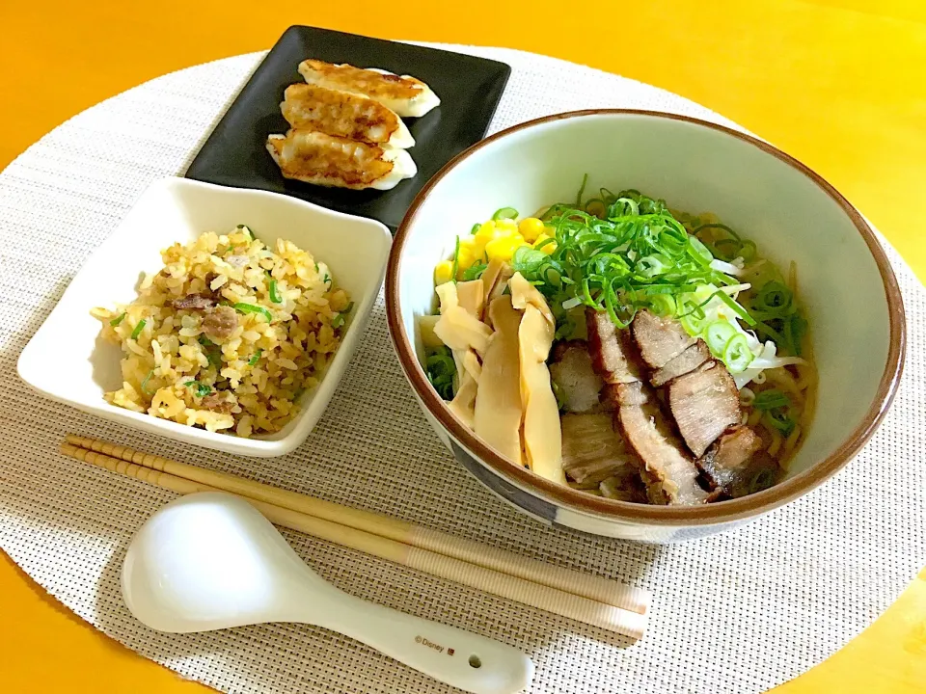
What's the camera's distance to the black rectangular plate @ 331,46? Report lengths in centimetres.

55.9 cm

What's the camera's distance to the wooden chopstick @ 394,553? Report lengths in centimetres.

36.6 cm

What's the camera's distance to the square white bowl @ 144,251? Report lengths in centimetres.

43.5 cm

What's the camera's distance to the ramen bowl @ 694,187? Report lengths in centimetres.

41.3 cm

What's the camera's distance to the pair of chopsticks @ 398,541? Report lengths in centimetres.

36.9 cm

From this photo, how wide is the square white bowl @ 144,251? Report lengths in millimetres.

117 mm

